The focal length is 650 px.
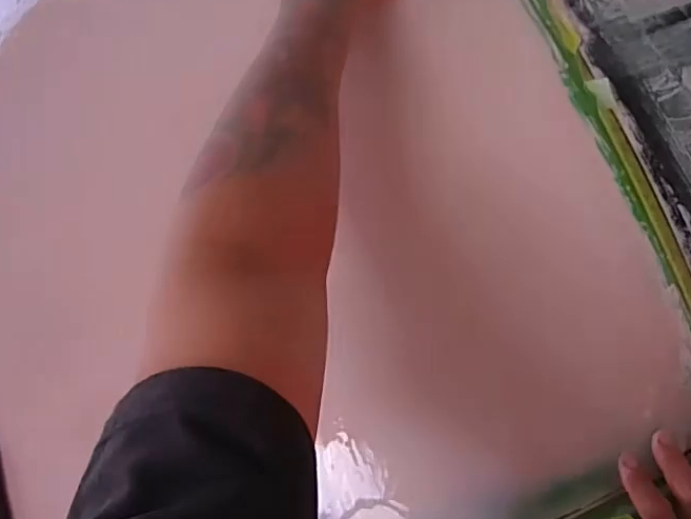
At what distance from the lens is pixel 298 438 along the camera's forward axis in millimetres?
248

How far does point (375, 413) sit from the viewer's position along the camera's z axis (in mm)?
430

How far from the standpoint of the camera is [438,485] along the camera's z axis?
41.4cm

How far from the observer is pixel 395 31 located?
453mm

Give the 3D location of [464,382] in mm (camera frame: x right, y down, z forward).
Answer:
(76, 80, 413)

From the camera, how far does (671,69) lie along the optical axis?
0.42 meters

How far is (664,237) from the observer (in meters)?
0.39

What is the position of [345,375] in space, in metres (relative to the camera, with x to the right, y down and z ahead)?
(-0.001, 0.078, 0.441)

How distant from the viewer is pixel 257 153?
12.35 inches

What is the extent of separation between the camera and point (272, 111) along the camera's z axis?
336 millimetres

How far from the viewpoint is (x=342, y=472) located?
0.43m
